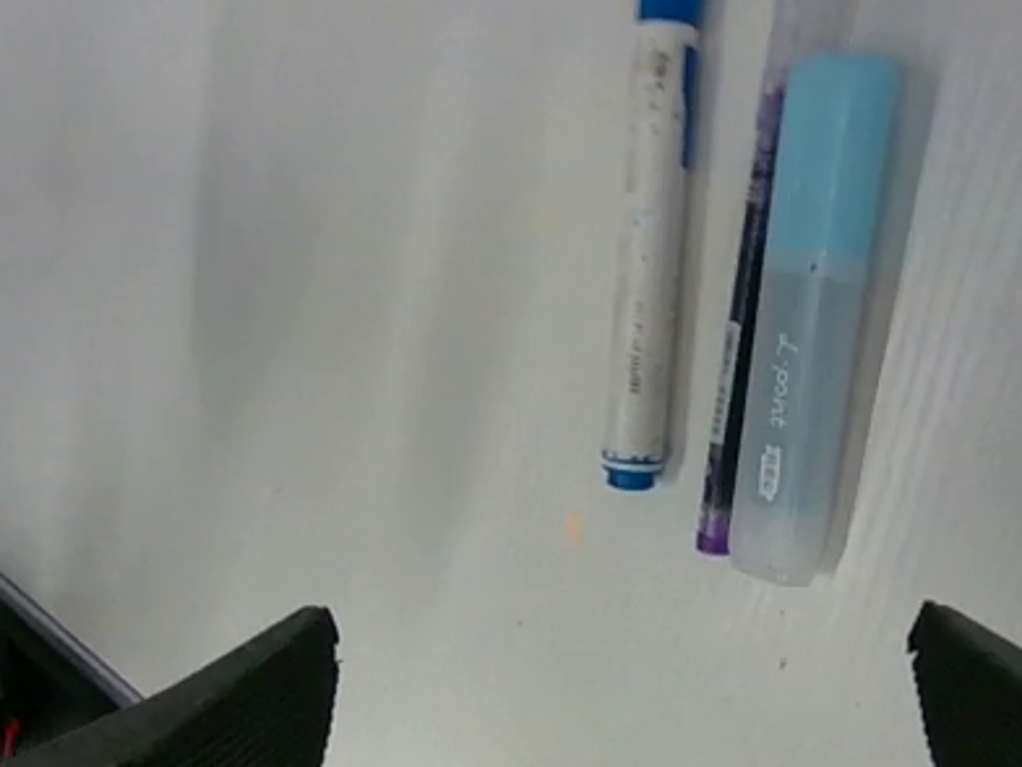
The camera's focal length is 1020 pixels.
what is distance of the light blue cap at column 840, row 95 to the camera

21.5 centimetres.

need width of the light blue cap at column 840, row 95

The light blue cap at column 840, row 95: about 2.3 centimetres.

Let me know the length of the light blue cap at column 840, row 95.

Best guess, 4.2 centimetres.

